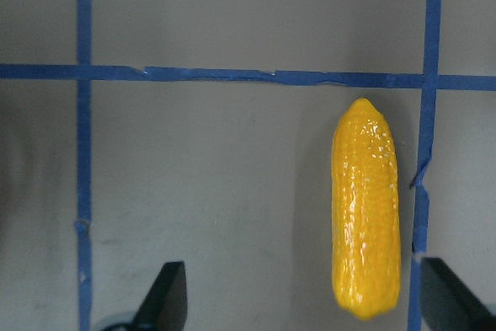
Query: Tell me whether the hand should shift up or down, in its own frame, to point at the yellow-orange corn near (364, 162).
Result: up
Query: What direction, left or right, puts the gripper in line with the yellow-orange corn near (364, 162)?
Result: right
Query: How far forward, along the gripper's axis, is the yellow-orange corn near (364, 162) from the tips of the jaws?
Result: 8.1 centimeters
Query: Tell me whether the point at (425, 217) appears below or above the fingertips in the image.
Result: above
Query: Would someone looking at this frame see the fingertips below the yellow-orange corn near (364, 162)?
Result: yes
